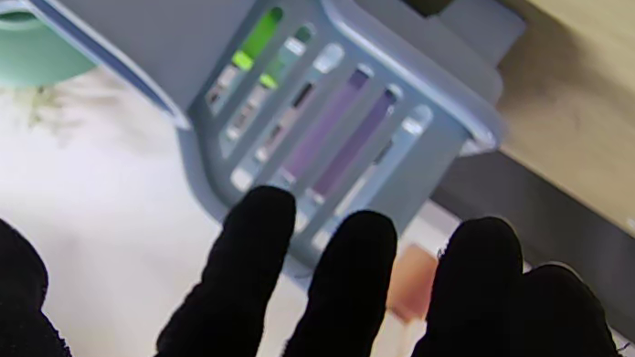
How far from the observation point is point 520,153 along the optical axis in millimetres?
569

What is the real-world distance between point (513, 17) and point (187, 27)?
0.183m

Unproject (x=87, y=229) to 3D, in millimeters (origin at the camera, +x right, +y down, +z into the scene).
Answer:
(-385, 84, 789)

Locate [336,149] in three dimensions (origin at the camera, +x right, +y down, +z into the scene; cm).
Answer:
(1.0, -1.6, 29.6)

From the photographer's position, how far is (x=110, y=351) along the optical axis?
73.6 centimetres

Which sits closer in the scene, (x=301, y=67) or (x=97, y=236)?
(x=301, y=67)

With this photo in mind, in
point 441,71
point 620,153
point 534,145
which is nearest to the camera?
point 441,71

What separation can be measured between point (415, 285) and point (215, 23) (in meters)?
0.487

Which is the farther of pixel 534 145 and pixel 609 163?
pixel 534 145

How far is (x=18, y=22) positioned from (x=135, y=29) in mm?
132

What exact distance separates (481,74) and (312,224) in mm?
125

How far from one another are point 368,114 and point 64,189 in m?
0.691

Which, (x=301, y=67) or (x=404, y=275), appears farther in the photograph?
(x=404, y=275)

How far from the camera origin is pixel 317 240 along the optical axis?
311mm

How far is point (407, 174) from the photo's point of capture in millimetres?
300

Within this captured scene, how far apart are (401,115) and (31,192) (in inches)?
30.13

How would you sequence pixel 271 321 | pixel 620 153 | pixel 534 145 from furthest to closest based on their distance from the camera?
1. pixel 271 321
2. pixel 534 145
3. pixel 620 153

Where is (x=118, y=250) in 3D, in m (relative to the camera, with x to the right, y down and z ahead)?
(-0.322, 0.116, 0.769)

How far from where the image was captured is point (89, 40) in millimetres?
287

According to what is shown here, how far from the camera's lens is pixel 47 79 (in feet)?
1.070

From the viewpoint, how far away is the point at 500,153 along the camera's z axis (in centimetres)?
64.4

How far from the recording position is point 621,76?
0.977ft

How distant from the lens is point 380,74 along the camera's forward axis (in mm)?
294
